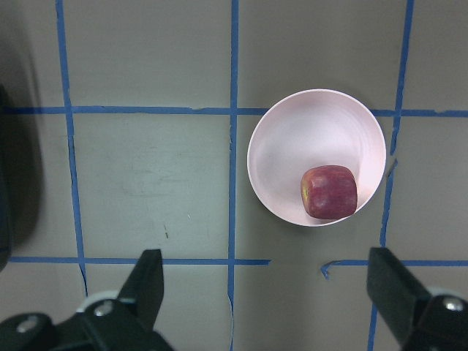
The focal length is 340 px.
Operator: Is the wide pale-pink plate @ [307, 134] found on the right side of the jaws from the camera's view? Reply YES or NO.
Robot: YES
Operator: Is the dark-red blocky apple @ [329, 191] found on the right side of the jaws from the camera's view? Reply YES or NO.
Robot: YES
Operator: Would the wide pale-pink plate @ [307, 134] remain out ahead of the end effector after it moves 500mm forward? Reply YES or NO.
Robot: NO
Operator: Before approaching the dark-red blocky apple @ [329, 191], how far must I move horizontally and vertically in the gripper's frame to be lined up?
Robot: 9.8cm right, 4.2cm down
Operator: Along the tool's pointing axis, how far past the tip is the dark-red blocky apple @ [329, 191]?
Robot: around 28.2cm
